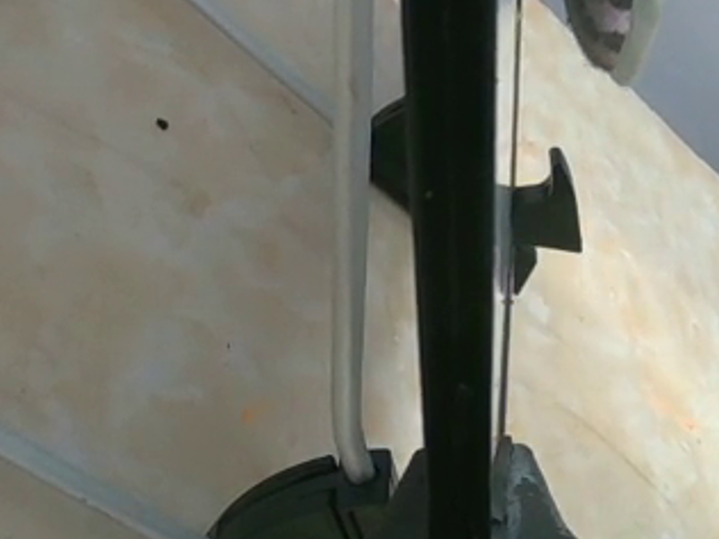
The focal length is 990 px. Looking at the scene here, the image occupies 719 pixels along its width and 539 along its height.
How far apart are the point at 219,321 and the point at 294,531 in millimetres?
61

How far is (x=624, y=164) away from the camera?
1.435 ft

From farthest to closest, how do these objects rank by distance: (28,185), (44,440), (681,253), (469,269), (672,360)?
1. (681,253)
2. (672,360)
3. (28,185)
4. (44,440)
5. (469,269)

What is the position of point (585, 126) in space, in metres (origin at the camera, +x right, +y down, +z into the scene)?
(0.100, -0.063, 0.430)

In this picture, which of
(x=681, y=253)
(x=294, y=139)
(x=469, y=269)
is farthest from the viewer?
(x=681, y=253)

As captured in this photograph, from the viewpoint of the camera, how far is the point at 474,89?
0.200ft

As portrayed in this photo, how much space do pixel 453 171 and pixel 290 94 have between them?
9.16 inches

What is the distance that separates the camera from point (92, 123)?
233mm

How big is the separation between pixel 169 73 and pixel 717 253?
30.3cm

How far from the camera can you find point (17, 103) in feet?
0.728

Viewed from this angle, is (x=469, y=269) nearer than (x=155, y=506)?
Yes

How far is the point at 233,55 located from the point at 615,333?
16.7cm

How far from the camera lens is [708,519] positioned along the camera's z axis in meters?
0.325

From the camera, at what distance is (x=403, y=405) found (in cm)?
25.5

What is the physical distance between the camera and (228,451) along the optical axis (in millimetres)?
208

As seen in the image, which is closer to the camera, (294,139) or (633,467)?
(294,139)

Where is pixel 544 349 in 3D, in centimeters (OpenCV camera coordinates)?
(6.0, 2.6, 31.3)

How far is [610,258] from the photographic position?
379mm

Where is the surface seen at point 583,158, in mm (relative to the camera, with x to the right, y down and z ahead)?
(95, -47, 412)

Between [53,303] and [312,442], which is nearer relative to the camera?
[53,303]

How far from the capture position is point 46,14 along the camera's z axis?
9.54 inches

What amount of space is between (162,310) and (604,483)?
0.151m
